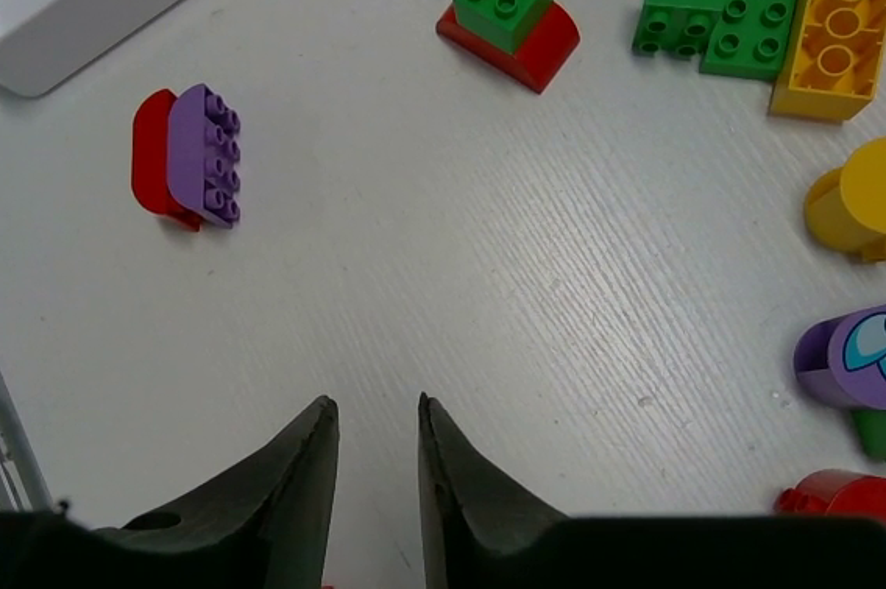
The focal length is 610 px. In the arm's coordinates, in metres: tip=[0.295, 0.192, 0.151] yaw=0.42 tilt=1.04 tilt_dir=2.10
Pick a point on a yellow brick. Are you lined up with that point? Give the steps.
Yellow brick: at (830, 74)
Where the gripper would land if it went straight down: (443, 422)
Gap right in the picture: about 0.161 m
Gap up in the picture: about 0.140 m
Picture right, in the arm's axes = (cos(yaw), sin(yaw)) = (cos(0.42), sin(0.42)) = (0.913, 0.408)
Picture up, in the arm's axes = (-sin(yaw), cos(yaw)) = (-0.408, 0.913)
Move = gap right * picture right + gap up * picture up = 0.161 * (0.913, 0.408) + 0.140 * (-0.408, 0.913) = (0.090, 0.194) m
New position = tip + move = (0.295, 0.192) + (0.090, 0.194) = (0.385, 0.386) m
Distance to move = sqrt(0.090^2 + 0.194^2) = 0.214 m
Lined up (within 0.02 m)? 0.214 >= 0.02, so no
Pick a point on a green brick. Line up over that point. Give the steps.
Green brick: at (747, 47)
Where the gripper would land if it went straight down: (443, 422)
Gap right in the picture: about 0.136 m
Gap up in the picture: about 0.163 m
Picture right, in the arm's axes = (cos(yaw), sin(yaw)) = (cos(0.42), sin(0.42)) = (0.913, 0.408)
Picture up, in the arm's axes = (-sin(yaw), cos(yaw)) = (-0.408, 0.913)
Move = gap right * picture right + gap up * picture up = 0.136 * (0.913, 0.408) + 0.163 * (-0.408, 0.913) = (0.058, 0.204) m
New position = tip + move = (0.295, 0.192) + (0.058, 0.204) = (0.353, 0.396) m
Distance to move = sqrt(0.058^2 + 0.204^2) = 0.212 m
Lined up before the move (within 0.02 m)? 0.212 >= 0.02, so no
